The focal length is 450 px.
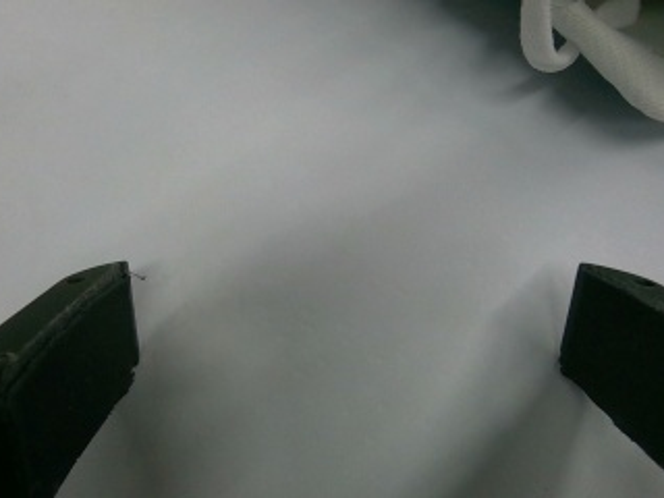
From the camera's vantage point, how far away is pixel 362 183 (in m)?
0.122

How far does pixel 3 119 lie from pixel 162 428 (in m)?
0.103

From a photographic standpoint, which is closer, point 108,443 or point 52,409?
point 52,409

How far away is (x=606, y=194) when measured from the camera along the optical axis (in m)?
0.124

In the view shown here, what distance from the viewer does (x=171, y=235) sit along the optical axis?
11.2 centimetres

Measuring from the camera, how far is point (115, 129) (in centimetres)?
12.6

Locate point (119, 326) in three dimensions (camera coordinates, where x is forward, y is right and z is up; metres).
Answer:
(0.079, -0.038, -0.014)

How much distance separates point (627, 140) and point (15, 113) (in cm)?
17.9

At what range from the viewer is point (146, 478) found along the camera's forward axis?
89 mm

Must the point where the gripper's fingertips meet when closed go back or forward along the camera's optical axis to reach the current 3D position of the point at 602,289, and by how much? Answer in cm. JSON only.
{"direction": "back", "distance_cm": 3.2}

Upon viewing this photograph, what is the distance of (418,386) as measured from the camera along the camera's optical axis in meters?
0.100

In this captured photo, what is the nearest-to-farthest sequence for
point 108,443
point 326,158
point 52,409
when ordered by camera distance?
point 52,409
point 108,443
point 326,158

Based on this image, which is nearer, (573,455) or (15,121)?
(573,455)

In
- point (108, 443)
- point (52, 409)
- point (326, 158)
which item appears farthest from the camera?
point (326, 158)

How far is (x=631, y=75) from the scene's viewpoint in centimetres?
11.1

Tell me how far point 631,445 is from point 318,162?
9.3cm

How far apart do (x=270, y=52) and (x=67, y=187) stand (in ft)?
0.241

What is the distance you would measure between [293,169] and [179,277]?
4.2 centimetres

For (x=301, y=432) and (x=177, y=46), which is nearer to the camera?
(x=301, y=432)

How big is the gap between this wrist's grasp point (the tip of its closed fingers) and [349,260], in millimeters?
4

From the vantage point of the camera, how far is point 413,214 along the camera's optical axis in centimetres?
11.9

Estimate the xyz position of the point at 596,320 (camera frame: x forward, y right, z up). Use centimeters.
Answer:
(8.2, 4.7, -1.3)

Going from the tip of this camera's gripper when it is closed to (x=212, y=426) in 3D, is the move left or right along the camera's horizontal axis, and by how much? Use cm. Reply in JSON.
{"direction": "left", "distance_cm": 3.0}

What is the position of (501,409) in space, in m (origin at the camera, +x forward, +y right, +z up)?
(0.099, 0.036, -0.035)

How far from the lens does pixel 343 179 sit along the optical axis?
0.401 ft

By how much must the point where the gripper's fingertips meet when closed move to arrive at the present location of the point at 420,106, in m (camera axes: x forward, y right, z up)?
(0.022, 0.022, 0.049)

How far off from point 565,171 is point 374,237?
0.190 ft
